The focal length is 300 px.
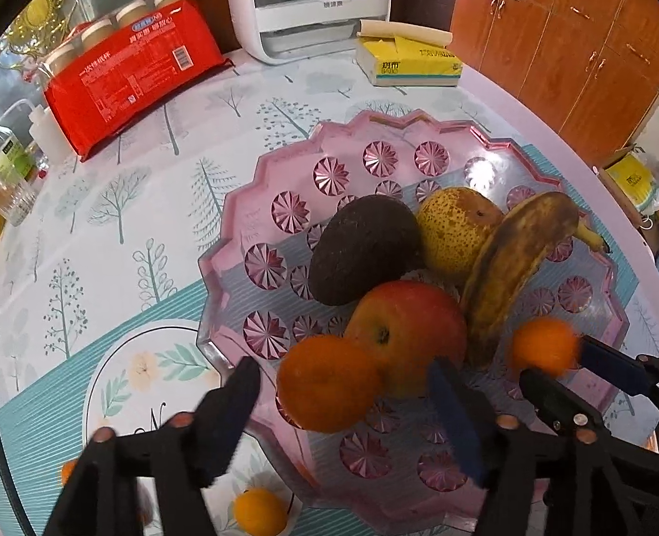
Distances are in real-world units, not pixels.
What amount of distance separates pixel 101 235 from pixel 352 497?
13.18 inches

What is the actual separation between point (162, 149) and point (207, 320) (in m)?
0.292

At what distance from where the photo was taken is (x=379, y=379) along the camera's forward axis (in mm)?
135

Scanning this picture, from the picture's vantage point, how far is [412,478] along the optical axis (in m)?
0.113

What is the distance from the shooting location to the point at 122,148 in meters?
0.327

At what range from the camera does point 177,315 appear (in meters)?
0.210

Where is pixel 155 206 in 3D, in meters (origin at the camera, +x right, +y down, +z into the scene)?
(-0.181, -0.067, 0.265)

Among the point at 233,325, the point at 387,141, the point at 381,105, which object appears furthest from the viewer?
the point at 381,105

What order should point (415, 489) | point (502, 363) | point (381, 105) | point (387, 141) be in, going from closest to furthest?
point (415, 489)
point (502, 363)
point (387, 141)
point (381, 105)

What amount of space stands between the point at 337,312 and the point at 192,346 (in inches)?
4.44

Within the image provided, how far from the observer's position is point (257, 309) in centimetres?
16.1

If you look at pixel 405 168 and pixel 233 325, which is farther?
pixel 405 168

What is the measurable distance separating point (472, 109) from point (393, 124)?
0.216 meters

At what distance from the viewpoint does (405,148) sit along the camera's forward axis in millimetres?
217

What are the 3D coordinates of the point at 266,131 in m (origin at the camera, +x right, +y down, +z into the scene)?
(-0.073, -0.156, 0.307)

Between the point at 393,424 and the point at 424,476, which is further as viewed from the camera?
the point at 393,424

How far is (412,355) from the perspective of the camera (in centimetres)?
13.6

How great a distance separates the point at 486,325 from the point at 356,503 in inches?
4.49

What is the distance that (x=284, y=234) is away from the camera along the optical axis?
19.1cm

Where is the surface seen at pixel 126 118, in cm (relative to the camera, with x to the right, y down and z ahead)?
(-31.1, -23.4, 32.9)

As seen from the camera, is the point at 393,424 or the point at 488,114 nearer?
the point at 393,424

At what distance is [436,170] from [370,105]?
0.165 meters

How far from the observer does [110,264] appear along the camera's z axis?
23.6 centimetres
